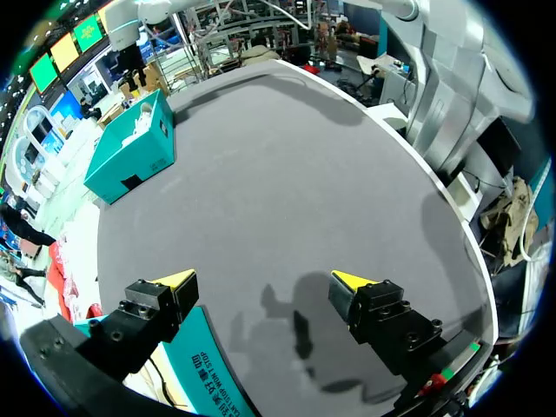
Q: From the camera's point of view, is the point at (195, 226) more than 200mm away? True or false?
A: True
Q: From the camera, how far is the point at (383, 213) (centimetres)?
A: Somewhere near 32.8cm.
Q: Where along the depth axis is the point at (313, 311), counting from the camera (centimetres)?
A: 26.7cm.
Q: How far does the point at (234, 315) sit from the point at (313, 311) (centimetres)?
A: Roughly 13.7cm.
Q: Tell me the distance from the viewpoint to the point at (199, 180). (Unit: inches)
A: Depth: 17.0in.
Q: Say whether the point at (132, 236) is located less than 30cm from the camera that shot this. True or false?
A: False
